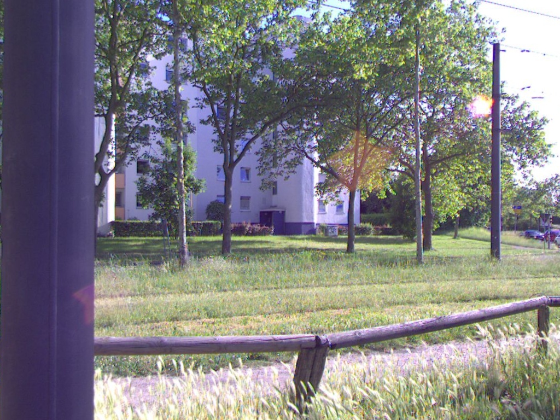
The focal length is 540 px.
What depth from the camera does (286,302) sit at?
905 cm

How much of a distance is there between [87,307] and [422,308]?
5.20 metres

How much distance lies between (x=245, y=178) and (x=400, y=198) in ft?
49.0

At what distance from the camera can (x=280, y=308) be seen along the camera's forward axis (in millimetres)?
8653

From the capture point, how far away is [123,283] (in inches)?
438

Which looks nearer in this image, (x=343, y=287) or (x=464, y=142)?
(x=343, y=287)

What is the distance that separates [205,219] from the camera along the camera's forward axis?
44.5m

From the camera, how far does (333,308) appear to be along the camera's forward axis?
8515mm

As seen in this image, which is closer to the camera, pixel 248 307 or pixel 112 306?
pixel 112 306

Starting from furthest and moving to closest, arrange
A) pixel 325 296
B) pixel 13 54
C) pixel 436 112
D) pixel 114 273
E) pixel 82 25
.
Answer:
pixel 436 112, pixel 114 273, pixel 325 296, pixel 82 25, pixel 13 54

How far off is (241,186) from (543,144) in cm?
2798

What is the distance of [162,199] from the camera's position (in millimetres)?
36417

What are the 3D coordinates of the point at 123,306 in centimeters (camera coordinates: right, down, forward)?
(-234, 138, 793)

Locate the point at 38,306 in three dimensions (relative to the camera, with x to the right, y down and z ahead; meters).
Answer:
(-3.42, 1.31, 7.46)

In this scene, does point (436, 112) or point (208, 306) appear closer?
point (208, 306)

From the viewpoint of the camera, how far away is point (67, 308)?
793 centimetres

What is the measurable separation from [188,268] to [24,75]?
34.5 ft

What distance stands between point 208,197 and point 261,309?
42.4 meters

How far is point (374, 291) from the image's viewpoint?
33.5 ft

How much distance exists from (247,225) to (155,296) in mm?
37798

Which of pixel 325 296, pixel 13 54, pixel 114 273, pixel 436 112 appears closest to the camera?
pixel 13 54

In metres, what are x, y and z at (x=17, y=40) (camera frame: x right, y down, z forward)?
(-0.88, -0.54, 1.78)

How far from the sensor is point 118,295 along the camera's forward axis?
383 inches
